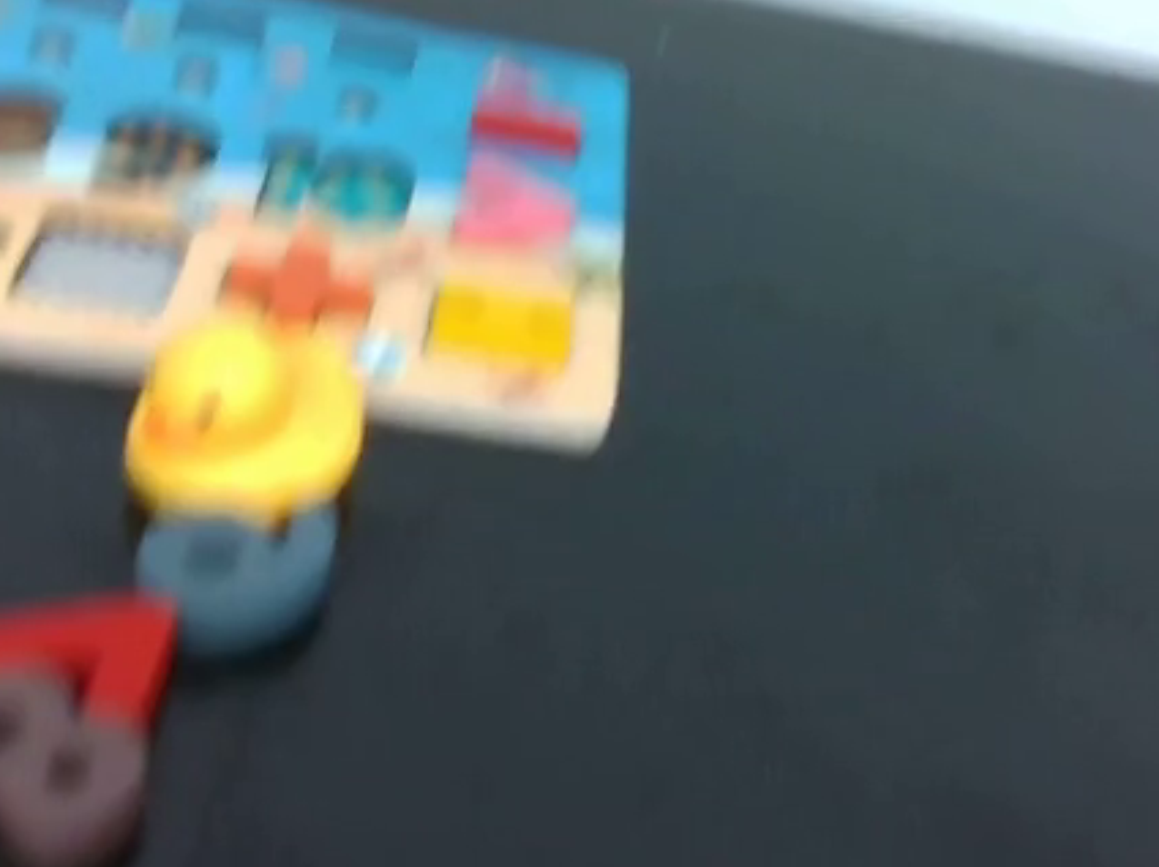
To pick up the yellow duck seen at column 246, row 429, how wide is it across?
A. 1.3 centimetres
B. 4.5 centimetres
C. 2.4 centimetres

B

How far is the yellow duck seen at column 246, row 429 from where the picture was taken?
A. 32.9 centimetres
B. 21.6 centimetres
C. 14.2 centimetres

A

